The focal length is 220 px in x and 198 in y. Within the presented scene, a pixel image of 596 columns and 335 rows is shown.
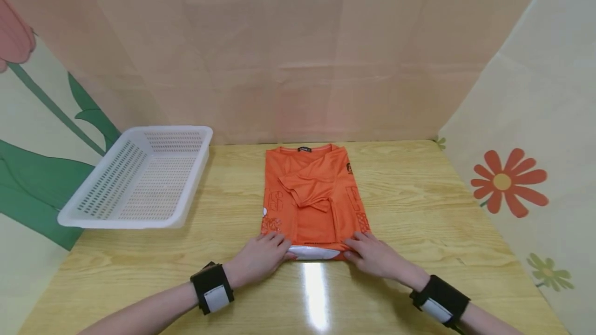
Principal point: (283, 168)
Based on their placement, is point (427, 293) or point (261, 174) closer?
point (427, 293)

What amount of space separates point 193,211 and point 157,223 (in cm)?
11.9

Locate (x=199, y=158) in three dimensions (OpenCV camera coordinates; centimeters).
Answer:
(-21.8, -2.8, 57.1)

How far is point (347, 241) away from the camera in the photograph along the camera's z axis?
461 mm

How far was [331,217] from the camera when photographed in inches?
21.49

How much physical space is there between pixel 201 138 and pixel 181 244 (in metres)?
0.339

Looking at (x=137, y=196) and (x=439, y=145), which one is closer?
(x=137, y=196)

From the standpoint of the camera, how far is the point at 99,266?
496mm

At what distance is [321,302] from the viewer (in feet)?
6.983

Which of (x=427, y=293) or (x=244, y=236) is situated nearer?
(x=427, y=293)

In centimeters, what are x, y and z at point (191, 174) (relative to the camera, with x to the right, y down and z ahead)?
(-22.3, 1.6, 53.4)

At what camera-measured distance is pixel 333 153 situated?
0.688 meters

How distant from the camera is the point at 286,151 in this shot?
70.1 centimetres

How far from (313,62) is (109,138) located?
1.992 feet

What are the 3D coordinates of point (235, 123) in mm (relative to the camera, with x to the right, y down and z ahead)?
(-147, -147, 667)

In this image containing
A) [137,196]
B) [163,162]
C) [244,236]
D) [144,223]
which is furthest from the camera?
[163,162]

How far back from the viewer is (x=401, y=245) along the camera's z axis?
49.2 cm

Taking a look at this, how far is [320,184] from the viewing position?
0.605 meters

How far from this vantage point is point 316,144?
723 millimetres

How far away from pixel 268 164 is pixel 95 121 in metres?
0.485

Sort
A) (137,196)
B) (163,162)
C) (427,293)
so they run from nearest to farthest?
(427,293) < (137,196) < (163,162)

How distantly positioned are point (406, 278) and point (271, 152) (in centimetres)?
48.5

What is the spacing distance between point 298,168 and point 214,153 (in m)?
0.283
